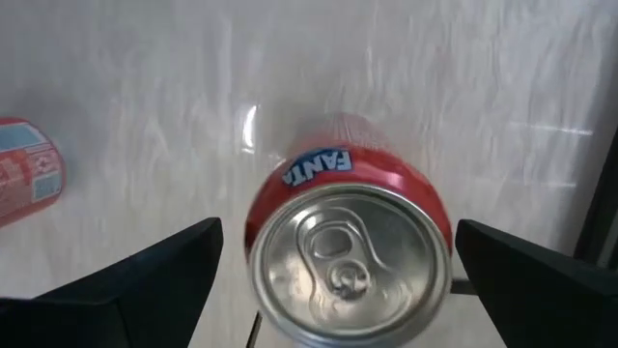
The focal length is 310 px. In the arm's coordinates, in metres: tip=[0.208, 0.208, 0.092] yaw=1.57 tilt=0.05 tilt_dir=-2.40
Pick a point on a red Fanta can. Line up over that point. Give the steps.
Red Fanta can: at (348, 252)
Where the gripper would land: (340, 232)
Offset right in the image ≈ 0.001 m
Offset up in the image ≈ 0.002 m
Image right, in the arm's axes = (cos(yaw), sin(yaw)) = (cos(1.57), sin(1.57)) = (0.001, 1.000)
Image up, in the arm's axes = (-sin(yaw), cos(yaw)) = (-1.000, 0.001)
Move = offset right × image right + offset up × image up = 0.001 × (0.001, 1.000) + 0.002 × (-1.000, 0.001) = (-0.002, 0.001) m
New position = tip + move = (0.208, 0.208) + (-0.002, 0.001) = (0.206, 0.209) m
Distance to move = √((-0.002)² + 0.001²) = 0.002 m
Lined up before moving (within 0.02 m)? 0.002 < 0.02, so yes
